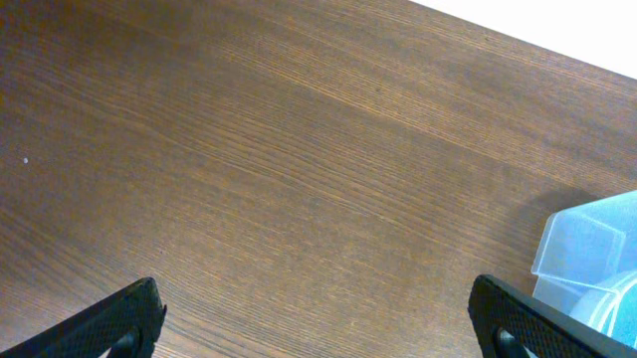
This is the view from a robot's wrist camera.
Seen from the wrist camera, the container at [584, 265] is offset from the fingertips by 25.3 centimetres right.
The axial distance from the jaws to the container is 16.9 centimetres.
